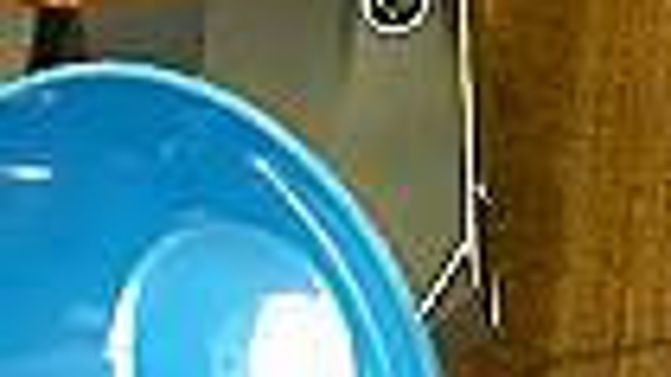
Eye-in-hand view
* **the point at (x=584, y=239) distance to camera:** 66.6 cm
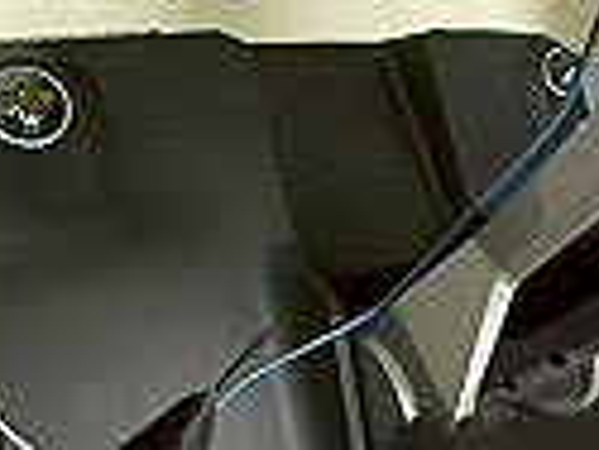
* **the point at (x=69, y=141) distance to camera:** 30.0 cm
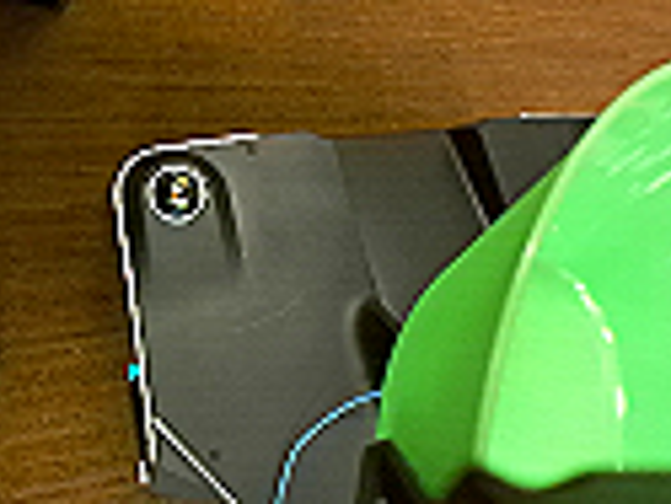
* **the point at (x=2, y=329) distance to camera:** 64.4 cm
